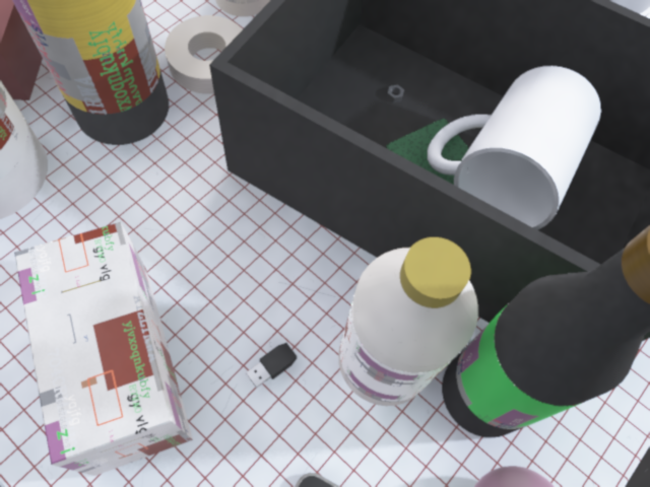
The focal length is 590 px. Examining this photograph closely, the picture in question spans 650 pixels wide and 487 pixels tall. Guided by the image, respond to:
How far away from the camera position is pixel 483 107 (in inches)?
20.02

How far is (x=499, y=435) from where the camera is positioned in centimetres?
38.5

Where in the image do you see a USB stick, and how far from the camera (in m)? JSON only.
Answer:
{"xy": [272, 364], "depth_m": 0.396}

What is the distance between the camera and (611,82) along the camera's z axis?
0.446 metres

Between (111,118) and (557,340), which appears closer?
(557,340)

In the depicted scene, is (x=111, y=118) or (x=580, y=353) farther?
(x=111, y=118)

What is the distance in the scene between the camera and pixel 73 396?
1.036 feet

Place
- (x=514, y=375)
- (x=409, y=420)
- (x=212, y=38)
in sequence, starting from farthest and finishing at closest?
(x=212, y=38) → (x=409, y=420) → (x=514, y=375)

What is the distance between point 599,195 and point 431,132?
0.481 feet

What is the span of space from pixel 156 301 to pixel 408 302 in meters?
0.213

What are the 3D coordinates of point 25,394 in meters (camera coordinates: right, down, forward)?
(-0.196, 0.099, 0.389)

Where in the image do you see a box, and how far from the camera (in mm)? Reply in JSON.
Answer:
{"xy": [99, 352], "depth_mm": 326}

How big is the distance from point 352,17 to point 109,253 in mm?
303

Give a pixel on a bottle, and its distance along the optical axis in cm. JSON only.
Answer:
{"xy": [407, 321], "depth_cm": 28.4}

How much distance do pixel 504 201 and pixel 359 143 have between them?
138 millimetres

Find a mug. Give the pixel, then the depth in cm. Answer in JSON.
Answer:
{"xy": [533, 131], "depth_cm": 37.3}

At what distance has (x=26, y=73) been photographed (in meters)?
0.482

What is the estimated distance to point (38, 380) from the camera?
1.044 ft

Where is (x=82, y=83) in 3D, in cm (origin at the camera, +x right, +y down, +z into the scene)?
(-16.7, -11.0, 40.9)

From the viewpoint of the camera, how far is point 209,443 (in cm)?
38.2

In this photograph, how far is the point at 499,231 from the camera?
1.091ft
